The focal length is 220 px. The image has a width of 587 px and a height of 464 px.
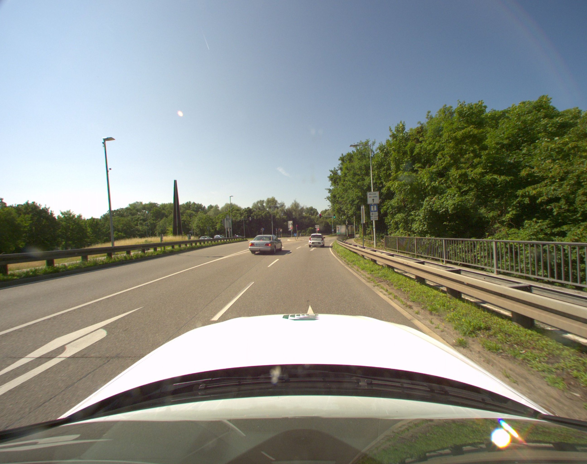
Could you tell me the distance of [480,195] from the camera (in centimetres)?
1224

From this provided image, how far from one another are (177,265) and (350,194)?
16345 millimetres

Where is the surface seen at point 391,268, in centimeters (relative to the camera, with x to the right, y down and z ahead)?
(329, 130, 766)

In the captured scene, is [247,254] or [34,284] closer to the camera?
[34,284]

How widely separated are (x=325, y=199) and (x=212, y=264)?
81.3ft

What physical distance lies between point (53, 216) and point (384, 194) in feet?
277

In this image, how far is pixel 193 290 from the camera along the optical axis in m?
6.08

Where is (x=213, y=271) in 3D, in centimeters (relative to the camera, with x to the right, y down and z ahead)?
(-352, 169, 918)

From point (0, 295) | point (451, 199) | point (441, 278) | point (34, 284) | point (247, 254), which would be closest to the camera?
point (441, 278)

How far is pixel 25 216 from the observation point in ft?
189

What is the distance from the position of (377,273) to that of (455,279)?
3785mm

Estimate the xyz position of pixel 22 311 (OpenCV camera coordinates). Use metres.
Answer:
(-5.64, 1.64, 4.49)

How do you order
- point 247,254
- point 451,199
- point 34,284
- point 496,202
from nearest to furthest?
point 34,284 → point 451,199 → point 496,202 → point 247,254

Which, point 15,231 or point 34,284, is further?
point 15,231

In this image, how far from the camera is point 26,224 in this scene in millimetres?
51074

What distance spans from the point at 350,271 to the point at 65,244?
321 feet

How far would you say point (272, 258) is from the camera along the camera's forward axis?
13.9 m

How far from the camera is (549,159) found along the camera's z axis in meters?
9.49

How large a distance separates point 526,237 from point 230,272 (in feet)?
35.8

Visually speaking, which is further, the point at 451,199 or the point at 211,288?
the point at 451,199

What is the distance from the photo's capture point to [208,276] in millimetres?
8074

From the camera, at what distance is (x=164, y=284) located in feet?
22.5

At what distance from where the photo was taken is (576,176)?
253 inches
